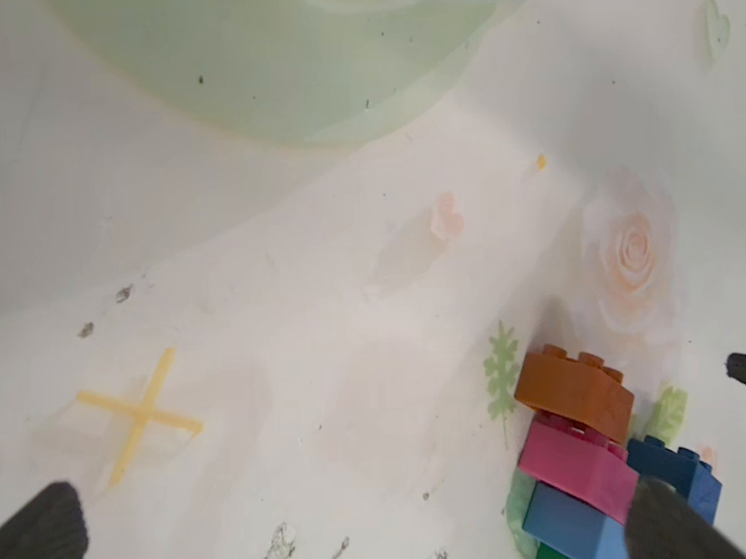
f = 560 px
Distance of the pink cube-like brick at (x=570, y=462) relative to the brown-orange hollow plastic brick at (x=570, y=386)?
A: 0.010 m
B: 0.017 m
C: 0.029 m
D: 0.006 m
Answer: C: 0.029 m
Edge to edge, how wide is the brown-orange hollow plastic brick at (x=570, y=386)?
A: 0.013 m
B: 0.025 m
Answer: B: 0.025 m
